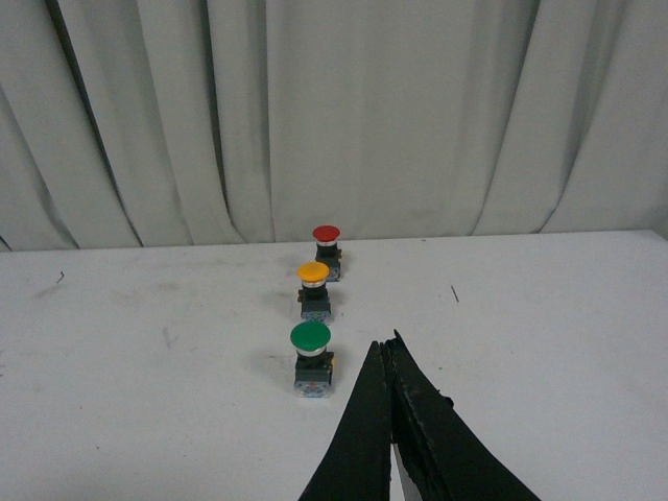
How far into the scene is point <344, 187>, counting from the camera? Roughly is fine. Answer in a sentence.
The depth is 0.64 metres.
how far away is point <142, 451> from the camera in this shot
Roughly is fine. Tell me briefly.
Maybe 0.38 metres.
In this picture, how far from the camera is point <206, 464>? Roughly is fine. Answer in a sentence.
It's about 0.36 metres away.
From where this photo was taken, how far away is point <481, 399>? Roughly is fine. Answer in a sentence.
The camera is 0.42 metres from point <481, 399>.
Range to point <357, 76>? Roughly is fine. Answer in a sentence.
It's roughly 0.55 metres from the lens.
